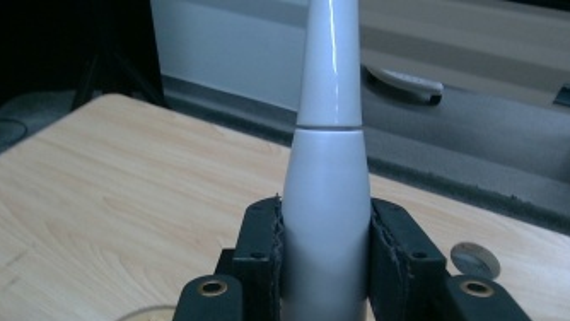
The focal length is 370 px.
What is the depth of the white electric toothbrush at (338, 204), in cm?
9.4
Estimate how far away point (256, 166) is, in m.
0.463
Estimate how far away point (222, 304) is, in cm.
6.5
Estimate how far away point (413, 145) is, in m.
1.574
